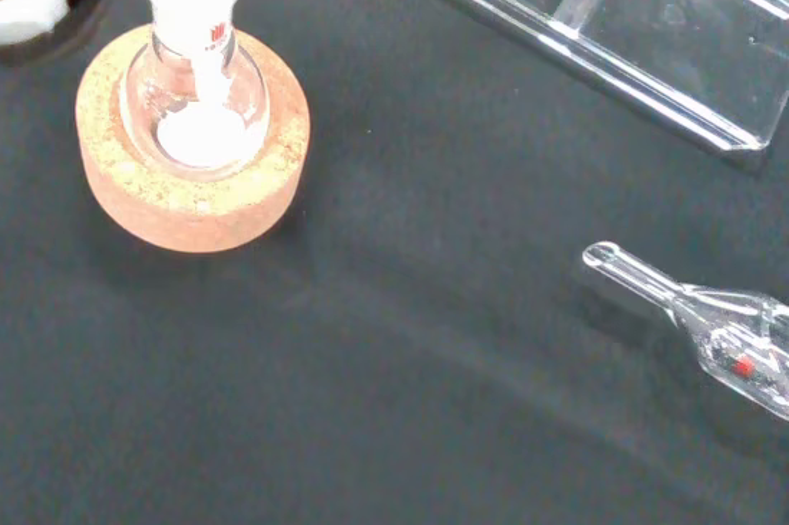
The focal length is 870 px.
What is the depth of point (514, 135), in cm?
36.1
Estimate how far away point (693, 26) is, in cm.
40.4
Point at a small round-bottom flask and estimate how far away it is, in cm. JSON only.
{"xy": [194, 98], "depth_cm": 28.0}
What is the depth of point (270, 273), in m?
0.32
